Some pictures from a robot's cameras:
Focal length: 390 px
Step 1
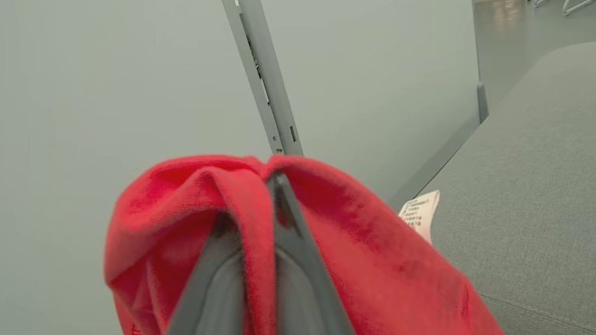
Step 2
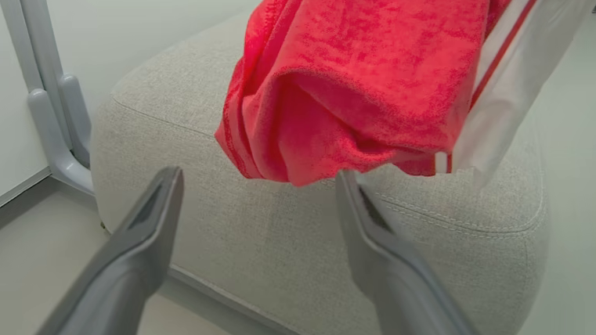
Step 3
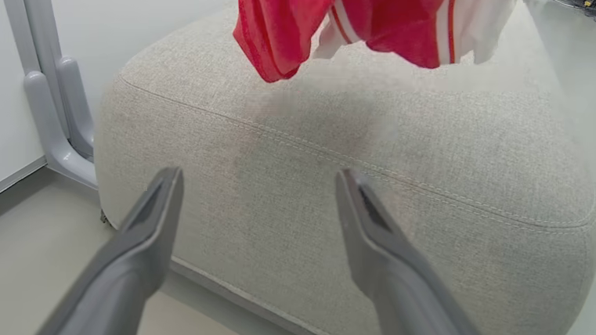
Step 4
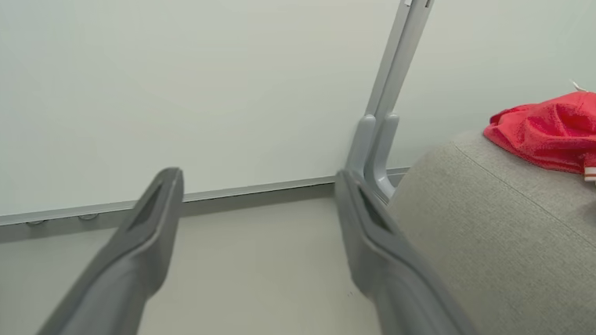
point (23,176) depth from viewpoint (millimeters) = 565
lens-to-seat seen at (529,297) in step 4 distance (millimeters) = 469
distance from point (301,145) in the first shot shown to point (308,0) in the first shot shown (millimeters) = 306
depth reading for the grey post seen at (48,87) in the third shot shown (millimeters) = 594
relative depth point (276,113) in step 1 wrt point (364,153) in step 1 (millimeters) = -232
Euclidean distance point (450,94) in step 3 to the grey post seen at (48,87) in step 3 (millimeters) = 608
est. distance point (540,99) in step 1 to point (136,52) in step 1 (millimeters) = 883
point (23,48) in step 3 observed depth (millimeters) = 545
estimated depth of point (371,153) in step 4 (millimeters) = 919
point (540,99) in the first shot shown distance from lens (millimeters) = 935
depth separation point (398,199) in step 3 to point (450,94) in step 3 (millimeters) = 78
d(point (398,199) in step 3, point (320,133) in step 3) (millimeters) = 91
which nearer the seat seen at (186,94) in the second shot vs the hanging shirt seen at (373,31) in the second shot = hanging shirt
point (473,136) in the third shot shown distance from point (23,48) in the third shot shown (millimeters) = 637
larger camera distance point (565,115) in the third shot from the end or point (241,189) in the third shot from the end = point (565,115) in the third shot from the end
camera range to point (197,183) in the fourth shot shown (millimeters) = 740
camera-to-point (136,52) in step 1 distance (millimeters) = 547
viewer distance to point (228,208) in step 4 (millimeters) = 848
